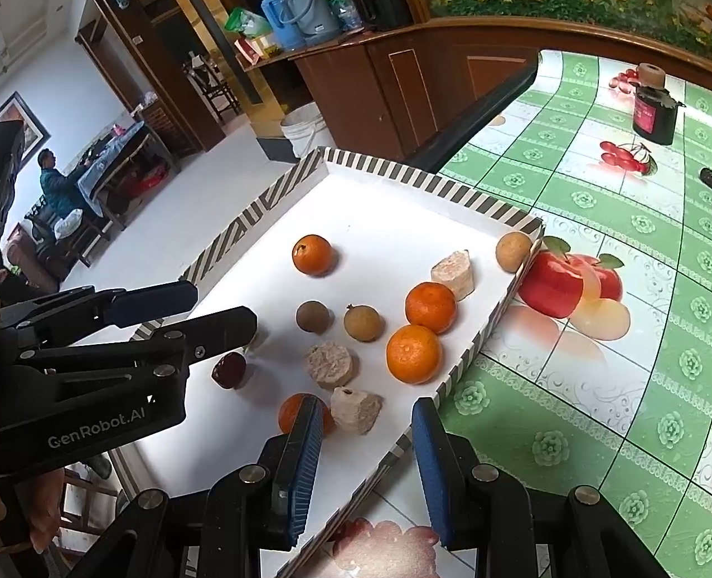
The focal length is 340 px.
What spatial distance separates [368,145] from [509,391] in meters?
1.545

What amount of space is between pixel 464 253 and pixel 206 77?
14.725 ft

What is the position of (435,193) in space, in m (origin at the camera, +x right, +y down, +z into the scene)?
(0.062, -0.076, 0.260)

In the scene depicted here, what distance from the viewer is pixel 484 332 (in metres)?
0.184

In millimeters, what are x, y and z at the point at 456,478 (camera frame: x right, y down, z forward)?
(25, 46, 72)

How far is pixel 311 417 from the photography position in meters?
0.103

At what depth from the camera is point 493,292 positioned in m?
0.221

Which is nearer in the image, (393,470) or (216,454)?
(393,470)

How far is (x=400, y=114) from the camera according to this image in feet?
4.326

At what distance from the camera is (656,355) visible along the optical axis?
0.153 m

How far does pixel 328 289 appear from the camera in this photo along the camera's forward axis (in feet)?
0.855

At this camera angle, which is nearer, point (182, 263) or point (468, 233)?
point (468, 233)

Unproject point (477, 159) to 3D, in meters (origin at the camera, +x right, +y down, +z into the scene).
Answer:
(0.122, -0.134, 0.318)

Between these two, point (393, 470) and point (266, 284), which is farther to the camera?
point (266, 284)

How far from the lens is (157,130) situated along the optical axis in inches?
117.29

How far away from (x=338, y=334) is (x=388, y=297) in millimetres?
43

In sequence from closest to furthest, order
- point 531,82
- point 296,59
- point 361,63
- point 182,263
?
point 531,82 < point 361,63 < point 296,59 < point 182,263

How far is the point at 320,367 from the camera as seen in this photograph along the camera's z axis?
20.7 cm

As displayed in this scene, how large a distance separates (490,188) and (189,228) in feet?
7.506

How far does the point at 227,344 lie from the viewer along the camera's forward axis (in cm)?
14.6

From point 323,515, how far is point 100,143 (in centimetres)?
451.3

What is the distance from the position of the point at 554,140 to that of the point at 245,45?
1.750 m

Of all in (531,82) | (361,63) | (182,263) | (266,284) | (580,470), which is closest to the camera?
(580,470)
